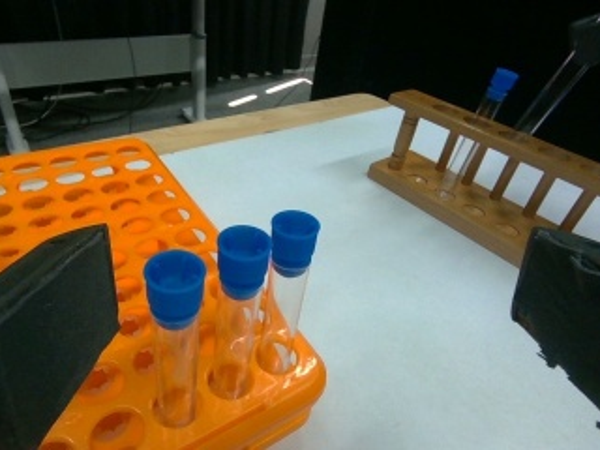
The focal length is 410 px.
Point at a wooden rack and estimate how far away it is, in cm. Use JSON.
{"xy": [495, 220], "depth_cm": 34.4}
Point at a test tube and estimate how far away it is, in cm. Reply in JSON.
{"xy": [175, 270], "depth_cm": 11.3}
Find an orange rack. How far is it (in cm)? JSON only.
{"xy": [30, 195], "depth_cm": 24.5}
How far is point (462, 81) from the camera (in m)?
1.087
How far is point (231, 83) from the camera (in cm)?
238.9
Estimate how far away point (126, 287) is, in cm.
20.1
